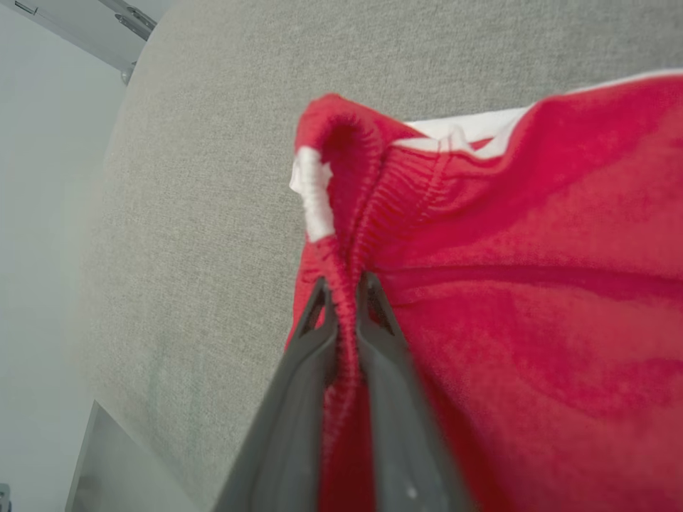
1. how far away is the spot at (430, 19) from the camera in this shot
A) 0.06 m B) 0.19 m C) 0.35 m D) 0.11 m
B) 0.19 m
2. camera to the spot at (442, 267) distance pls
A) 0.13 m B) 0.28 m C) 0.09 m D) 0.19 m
A) 0.13 m
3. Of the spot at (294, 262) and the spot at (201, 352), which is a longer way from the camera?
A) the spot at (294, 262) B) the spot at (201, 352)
B) the spot at (201, 352)
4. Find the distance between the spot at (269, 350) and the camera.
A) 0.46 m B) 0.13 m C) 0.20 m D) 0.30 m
C) 0.20 m
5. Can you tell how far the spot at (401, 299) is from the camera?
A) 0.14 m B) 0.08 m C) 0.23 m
A) 0.14 m
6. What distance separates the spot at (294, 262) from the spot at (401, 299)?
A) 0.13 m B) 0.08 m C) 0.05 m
B) 0.08 m
